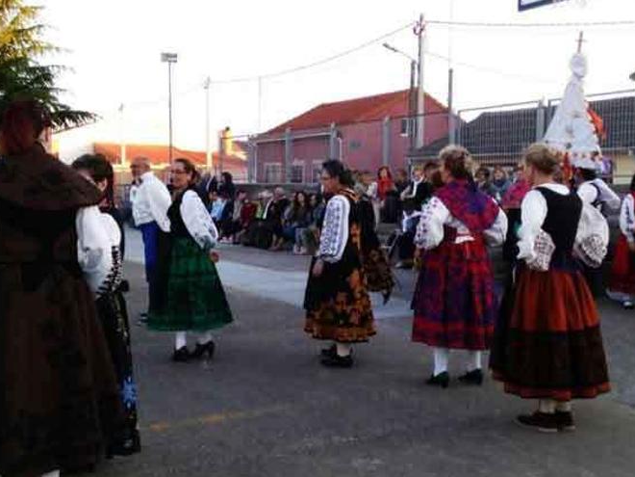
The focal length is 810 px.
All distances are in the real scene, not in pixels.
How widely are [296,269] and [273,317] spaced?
4.99 m

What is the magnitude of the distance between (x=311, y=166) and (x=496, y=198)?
25.4 ft

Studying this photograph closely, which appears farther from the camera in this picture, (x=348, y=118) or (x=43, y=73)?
(x=348, y=118)

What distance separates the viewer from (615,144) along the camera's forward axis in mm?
13046

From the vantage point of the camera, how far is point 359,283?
22.4ft

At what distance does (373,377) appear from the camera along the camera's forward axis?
21.3ft

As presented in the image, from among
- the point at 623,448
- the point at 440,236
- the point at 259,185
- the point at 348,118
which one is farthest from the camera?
the point at 348,118

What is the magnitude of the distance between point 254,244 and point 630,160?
8761 millimetres

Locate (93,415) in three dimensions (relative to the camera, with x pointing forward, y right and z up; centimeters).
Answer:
(369, -102, -81)

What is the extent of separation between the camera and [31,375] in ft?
11.6

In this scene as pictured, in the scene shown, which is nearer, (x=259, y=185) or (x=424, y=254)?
(x=424, y=254)

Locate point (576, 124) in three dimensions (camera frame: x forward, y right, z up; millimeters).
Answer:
(8624, 2745, 1203)

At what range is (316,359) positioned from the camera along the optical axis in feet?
23.2

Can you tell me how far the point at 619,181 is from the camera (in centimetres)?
1279

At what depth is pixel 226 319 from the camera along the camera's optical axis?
6.98 metres

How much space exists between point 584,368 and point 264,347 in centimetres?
339

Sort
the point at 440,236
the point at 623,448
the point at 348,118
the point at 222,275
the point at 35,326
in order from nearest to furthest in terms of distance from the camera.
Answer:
1. the point at 35,326
2. the point at 623,448
3. the point at 440,236
4. the point at 222,275
5. the point at 348,118

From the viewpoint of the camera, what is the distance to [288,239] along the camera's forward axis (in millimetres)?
17757

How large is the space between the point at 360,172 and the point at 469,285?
36.8 feet

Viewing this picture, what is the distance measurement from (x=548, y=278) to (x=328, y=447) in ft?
5.69

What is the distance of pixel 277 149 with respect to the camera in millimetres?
22358

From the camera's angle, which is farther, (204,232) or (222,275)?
(222,275)

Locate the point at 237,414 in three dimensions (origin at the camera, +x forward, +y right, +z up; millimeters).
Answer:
(5401, -537, -1177)
